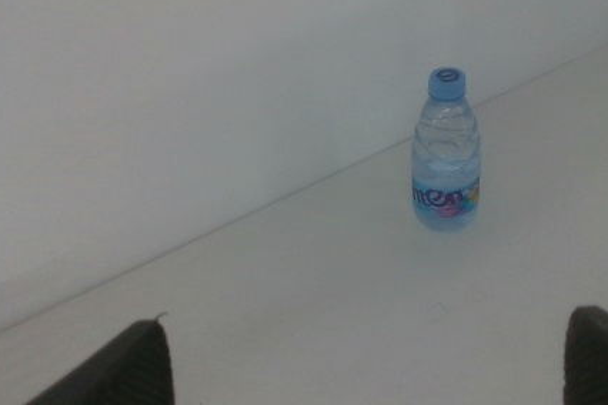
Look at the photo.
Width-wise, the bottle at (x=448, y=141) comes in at 6.1 cm.
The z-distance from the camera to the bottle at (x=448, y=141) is 56.5 cm.
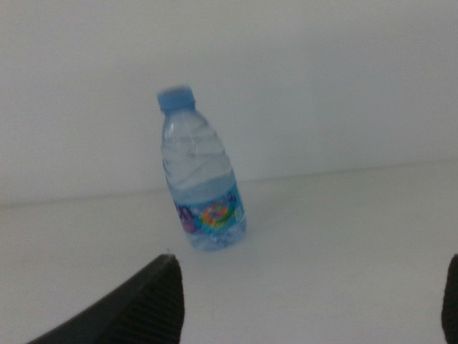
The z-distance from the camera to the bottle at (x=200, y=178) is 41.5 cm.
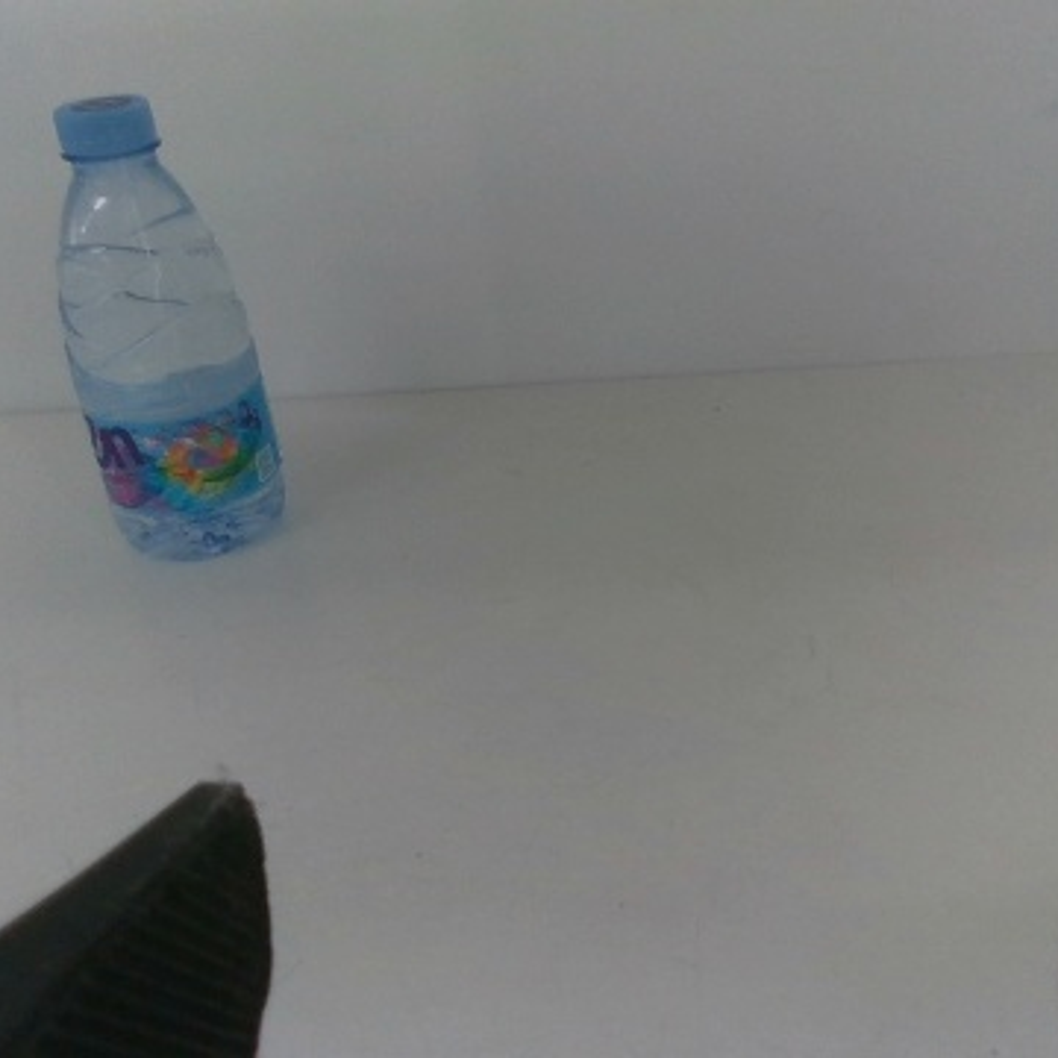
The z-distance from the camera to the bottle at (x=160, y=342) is 47.6 cm.
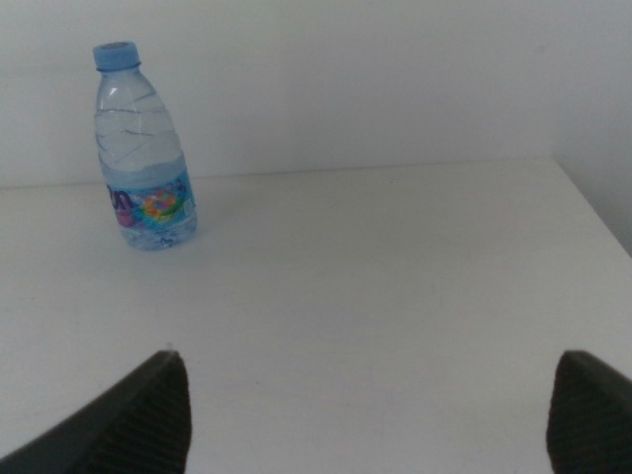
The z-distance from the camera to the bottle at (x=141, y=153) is 47.6 cm.
